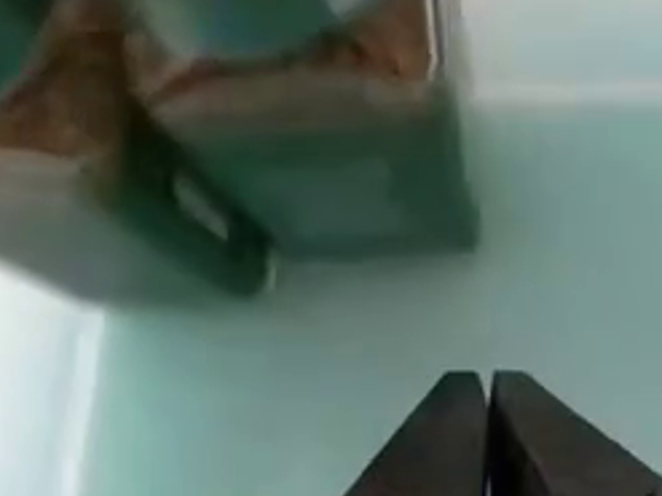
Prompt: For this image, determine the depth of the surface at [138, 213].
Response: 132 mm.

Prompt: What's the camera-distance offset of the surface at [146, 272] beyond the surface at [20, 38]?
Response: 61 mm.

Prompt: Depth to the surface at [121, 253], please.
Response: 149 mm.

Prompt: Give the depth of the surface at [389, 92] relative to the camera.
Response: 111 mm.

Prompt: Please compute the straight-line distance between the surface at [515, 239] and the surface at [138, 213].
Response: 81 mm.

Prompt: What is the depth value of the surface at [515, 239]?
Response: 178 mm.

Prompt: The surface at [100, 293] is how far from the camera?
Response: 176 mm.

